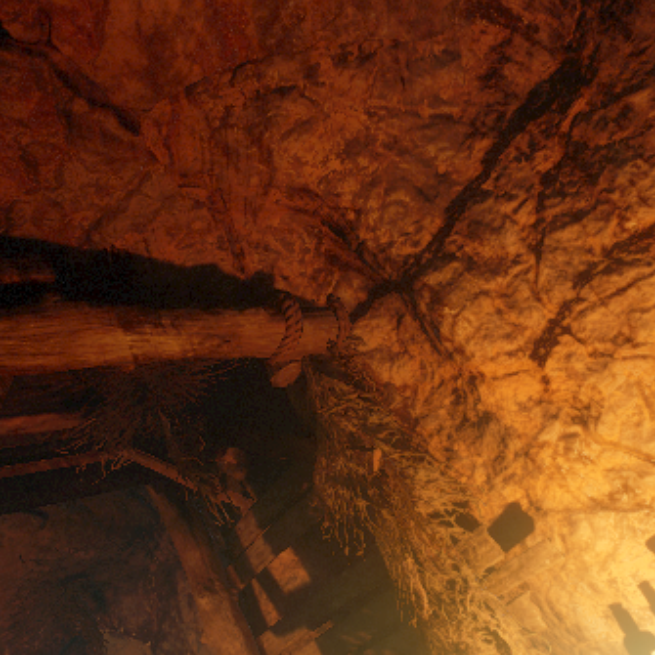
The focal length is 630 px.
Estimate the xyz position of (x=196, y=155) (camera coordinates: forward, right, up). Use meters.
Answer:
(3.71, -0.72, 0.94)

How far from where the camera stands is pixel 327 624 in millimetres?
5318

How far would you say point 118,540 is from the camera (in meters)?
7.42

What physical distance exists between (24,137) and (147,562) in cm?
570

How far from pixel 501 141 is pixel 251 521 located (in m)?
3.84

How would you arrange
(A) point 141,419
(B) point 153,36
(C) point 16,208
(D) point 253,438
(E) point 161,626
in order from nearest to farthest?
(B) point 153,36, (C) point 16,208, (D) point 253,438, (A) point 141,419, (E) point 161,626

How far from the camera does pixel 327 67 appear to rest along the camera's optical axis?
369cm

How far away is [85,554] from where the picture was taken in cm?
716

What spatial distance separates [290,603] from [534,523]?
8.80ft

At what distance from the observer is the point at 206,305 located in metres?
3.85

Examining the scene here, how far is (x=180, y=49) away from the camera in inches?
130

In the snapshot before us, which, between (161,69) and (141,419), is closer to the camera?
(161,69)

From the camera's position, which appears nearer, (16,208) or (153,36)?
(153,36)

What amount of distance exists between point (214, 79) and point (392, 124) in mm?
1097

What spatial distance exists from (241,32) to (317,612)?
4.24m

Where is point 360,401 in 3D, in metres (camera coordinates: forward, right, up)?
(4.30, 0.24, -0.53)

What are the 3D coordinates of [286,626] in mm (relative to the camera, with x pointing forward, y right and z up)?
(5350, -356, -2671)

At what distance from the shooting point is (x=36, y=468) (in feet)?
17.0

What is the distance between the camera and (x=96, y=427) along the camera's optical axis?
525 cm

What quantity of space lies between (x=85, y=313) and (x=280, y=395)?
8.16ft

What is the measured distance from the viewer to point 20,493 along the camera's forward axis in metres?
5.22

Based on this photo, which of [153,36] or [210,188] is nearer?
[153,36]

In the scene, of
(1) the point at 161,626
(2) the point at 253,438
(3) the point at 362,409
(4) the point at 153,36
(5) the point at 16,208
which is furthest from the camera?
(1) the point at 161,626
